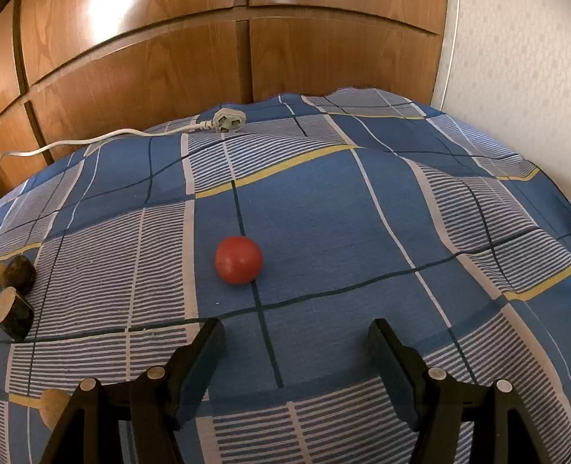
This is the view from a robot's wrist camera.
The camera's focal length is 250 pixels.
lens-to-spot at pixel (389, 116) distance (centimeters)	33
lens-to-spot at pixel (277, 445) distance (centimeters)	8
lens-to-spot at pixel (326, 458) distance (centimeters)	7
